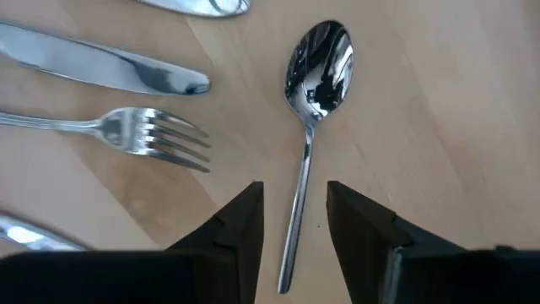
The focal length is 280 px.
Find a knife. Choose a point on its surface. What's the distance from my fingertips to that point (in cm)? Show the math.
Where the fingertips would meet: pixel (295, 196), depth: about 10.9 cm
Knife: pixel (89, 62), depth: about 14.6 cm
Forward = object depth - fingertip depth = 14.6 - 10.9 = 3.7 cm
Right of the fingertips: about -10.7 cm
Down from the fingertips: about -6.5 cm
Total distance = sqrt(forward^2 + right^2 + down^2) = sqrt(3.7^2 + (-10.7)^2 + (-6.5)^2) = 13.1 cm
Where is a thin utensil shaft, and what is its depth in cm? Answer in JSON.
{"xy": [293, 233], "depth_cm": 18.1}
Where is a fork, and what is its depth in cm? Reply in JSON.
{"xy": [126, 127], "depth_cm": 15.5}
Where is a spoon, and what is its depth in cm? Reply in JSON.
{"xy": [319, 73], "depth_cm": 14.5}
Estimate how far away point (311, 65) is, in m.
0.144
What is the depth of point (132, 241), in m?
0.174
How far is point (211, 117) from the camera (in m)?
0.160
